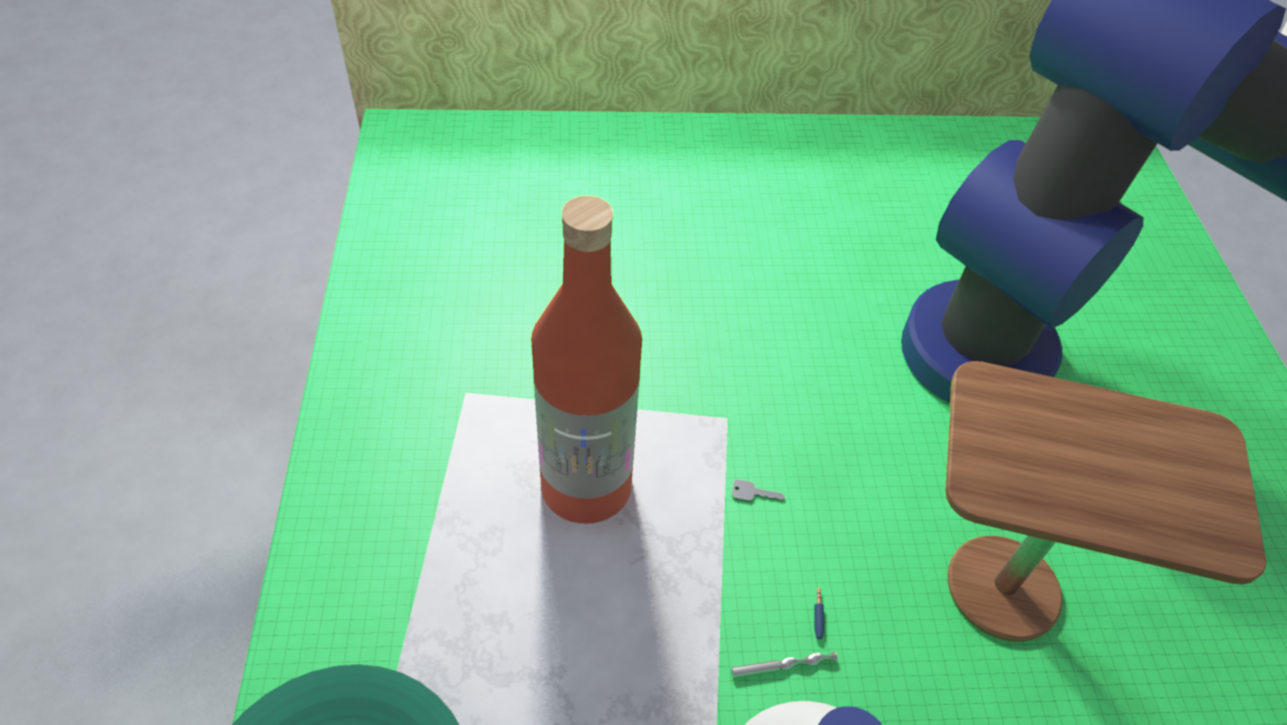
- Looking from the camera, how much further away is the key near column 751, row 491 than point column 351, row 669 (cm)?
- Around 12.5 cm
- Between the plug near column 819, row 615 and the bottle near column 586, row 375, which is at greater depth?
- The plug
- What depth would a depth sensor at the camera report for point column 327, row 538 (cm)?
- Around 75.5 cm
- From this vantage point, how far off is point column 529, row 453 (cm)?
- Around 81.3 cm
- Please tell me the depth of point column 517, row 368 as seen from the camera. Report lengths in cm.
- Around 86.9 cm
